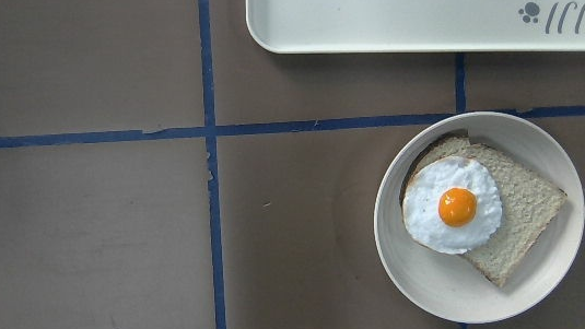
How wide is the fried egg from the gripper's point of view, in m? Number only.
0.091
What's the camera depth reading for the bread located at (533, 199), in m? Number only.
0.473
